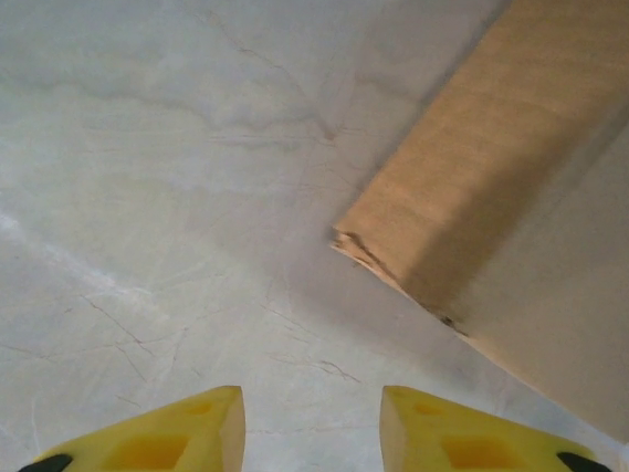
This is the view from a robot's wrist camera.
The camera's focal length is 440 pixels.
The distance between the camera and the spot at [32, 329] comes out to 4.5 inches.
Between the spot at [399, 305] and the spot at [470, 93], the one more in the foreground is the spot at [470, 93].
The distance from the camera to the spot at [201, 151] is 4.4 inches.
The camera sees the spot at [434, 25] at a depth of 5.0 inches.
